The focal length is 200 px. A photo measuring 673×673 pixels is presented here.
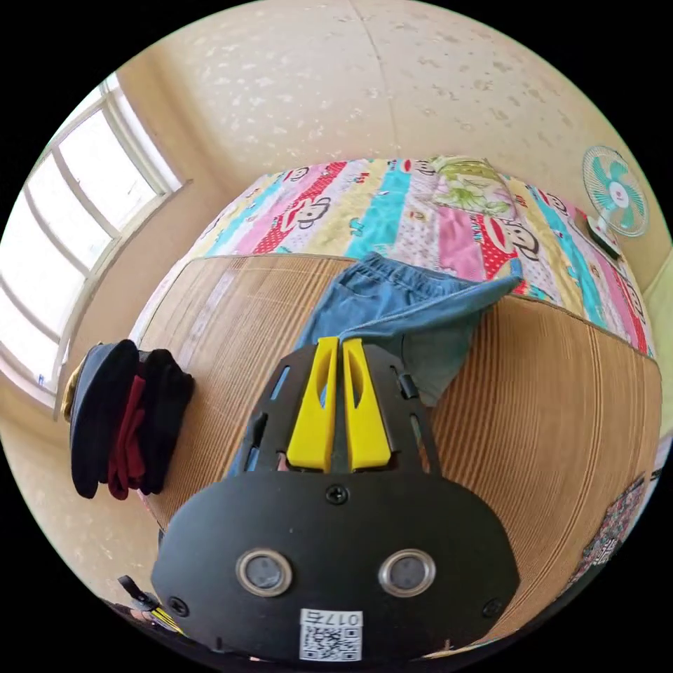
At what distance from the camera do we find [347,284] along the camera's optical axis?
0.383 metres

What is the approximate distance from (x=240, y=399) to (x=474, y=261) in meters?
0.578

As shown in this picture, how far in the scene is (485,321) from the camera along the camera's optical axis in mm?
293

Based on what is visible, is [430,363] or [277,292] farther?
[277,292]

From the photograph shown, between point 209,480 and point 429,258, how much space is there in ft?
2.161

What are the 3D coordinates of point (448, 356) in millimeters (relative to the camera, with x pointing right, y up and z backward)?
(167, -19, -276)

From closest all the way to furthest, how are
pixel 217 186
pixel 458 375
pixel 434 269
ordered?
1. pixel 458 375
2. pixel 434 269
3. pixel 217 186

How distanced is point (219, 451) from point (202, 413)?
98 millimetres

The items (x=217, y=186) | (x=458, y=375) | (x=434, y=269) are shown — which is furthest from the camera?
(x=217, y=186)

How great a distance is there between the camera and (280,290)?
0.444 meters

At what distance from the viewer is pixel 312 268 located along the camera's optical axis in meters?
0.448

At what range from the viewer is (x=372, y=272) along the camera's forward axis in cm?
37.8

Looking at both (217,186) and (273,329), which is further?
(217,186)

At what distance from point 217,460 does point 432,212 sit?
80.8 cm

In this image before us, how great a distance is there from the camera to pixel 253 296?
46.0 centimetres

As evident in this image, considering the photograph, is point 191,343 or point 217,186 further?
point 217,186

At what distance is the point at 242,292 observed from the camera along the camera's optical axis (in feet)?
1.578

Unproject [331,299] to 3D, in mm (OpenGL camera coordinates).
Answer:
(-15, 86, -380)

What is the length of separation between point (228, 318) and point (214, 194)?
1.496m

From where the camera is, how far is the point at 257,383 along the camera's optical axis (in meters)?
0.352

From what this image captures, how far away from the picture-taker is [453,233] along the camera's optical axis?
0.416 metres

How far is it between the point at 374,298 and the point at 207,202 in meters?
1.685

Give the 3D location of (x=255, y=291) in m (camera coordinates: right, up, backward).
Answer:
(-0.212, 0.134, -0.468)
